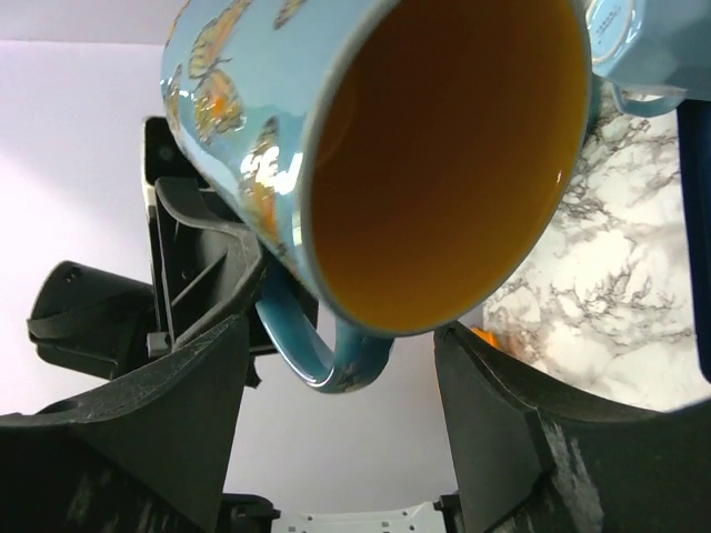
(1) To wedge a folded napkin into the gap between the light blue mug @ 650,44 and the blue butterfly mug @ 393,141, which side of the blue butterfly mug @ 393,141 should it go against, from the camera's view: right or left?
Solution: right
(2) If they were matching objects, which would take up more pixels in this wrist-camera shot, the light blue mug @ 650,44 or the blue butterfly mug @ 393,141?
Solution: the blue butterfly mug
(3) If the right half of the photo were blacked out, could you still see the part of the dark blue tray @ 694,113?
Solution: no
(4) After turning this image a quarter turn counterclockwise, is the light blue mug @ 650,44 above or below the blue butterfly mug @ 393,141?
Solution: above
